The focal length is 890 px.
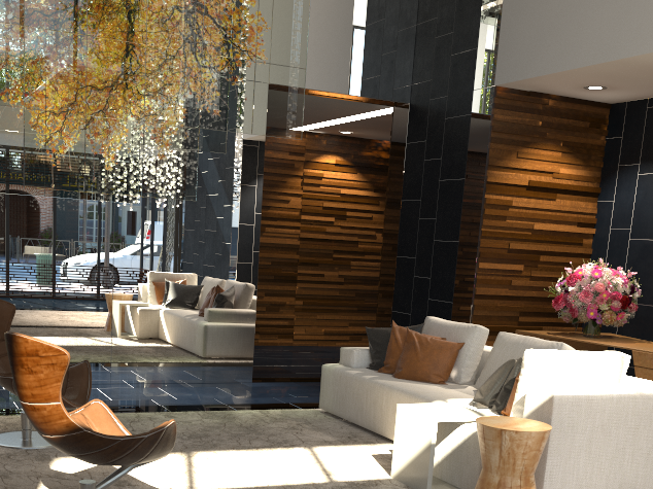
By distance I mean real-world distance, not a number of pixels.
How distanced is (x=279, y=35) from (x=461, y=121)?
1.90 metres

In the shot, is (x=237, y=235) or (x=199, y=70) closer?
(x=199, y=70)

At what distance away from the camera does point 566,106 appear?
332 inches

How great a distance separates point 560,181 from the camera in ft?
27.8

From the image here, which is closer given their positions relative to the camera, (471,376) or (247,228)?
(471,376)

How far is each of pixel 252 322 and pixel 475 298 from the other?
213 cm

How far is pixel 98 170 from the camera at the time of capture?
23.0 feet

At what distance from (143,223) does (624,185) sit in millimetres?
4346

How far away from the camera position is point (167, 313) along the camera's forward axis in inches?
324

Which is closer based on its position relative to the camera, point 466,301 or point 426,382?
point 426,382

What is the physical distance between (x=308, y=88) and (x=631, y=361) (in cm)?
391

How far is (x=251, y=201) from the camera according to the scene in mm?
8579

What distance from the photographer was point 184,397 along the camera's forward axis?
24.8 ft

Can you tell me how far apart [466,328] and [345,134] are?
19.3ft

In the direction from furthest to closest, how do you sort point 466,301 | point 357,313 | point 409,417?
point 357,313, point 466,301, point 409,417

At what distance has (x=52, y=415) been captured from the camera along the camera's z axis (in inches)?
149

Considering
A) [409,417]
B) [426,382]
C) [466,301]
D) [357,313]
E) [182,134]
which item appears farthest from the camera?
[357,313]

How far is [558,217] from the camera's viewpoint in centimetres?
845

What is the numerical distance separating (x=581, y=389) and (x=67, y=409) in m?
3.09

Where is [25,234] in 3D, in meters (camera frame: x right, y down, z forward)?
(-2.58, -0.08, 7.66)

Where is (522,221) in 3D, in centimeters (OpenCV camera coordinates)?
(176, -18, 828)

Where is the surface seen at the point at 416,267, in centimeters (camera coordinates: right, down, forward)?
(89, 24, 897)

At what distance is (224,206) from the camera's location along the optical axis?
846 cm
